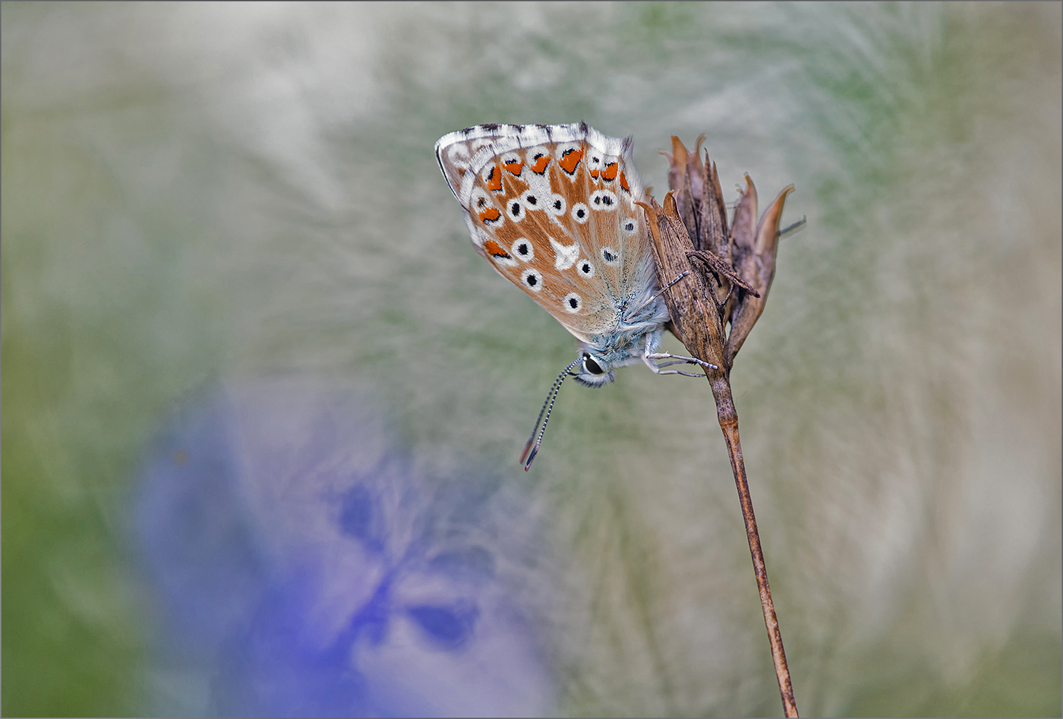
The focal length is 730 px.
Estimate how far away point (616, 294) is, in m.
0.050
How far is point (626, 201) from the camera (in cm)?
4.7
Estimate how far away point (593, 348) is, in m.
0.052
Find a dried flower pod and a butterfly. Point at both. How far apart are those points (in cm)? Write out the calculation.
Dried flower pod: pixel (725, 246), depth ≈ 4.3 cm
Butterfly: pixel (566, 241), depth ≈ 4.8 cm
Gap in the image plane ≈ 0.9 cm
Depth gap = 4.8 - 4.3 = 0.5 cm
Distance = √(gap in the image plane² + depth gap²) = √(0.9² + 0.5²) = 1.0 cm
